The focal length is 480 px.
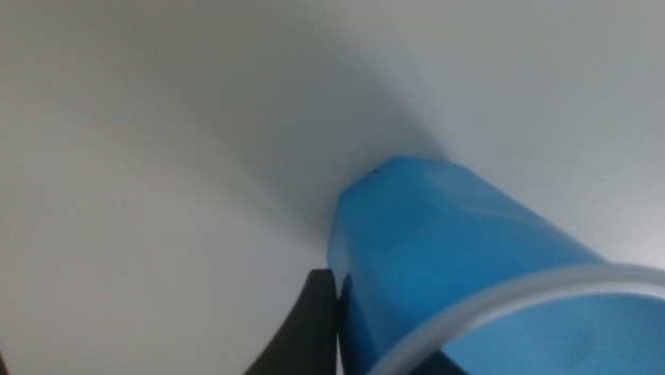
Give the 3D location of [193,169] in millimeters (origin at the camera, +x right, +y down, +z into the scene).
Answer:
(-39, -5, 134)

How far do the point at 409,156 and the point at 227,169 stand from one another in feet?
0.17

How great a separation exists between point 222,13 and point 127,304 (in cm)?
9.4

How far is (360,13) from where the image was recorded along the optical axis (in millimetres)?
117

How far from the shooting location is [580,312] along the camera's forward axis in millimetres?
168

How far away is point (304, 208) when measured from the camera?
0.14 metres

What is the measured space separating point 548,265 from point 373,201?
0.217ft

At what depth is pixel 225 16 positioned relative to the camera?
11.6 cm

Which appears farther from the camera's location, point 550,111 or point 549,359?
point 549,359

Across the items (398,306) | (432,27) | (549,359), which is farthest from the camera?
(549,359)

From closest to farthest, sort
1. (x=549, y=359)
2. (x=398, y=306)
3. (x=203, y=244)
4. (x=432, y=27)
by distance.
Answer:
(x=398, y=306) → (x=432, y=27) → (x=203, y=244) → (x=549, y=359)

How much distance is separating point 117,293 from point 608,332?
0.549ft

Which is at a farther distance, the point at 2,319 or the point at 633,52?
the point at 2,319

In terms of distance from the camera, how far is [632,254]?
0.508 ft

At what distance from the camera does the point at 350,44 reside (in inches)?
4.74

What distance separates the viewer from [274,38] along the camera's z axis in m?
0.12

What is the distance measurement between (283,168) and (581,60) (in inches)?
3.30

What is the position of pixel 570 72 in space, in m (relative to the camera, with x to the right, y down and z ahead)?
(0.063, -0.030, 0.127)

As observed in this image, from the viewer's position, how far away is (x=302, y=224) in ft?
0.47

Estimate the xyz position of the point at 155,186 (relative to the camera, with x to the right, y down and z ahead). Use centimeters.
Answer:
(-5.0, 0.0, 13.5)

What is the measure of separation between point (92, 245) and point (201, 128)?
1.98 inches

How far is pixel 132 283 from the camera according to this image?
148mm

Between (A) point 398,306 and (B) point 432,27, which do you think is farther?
(B) point 432,27
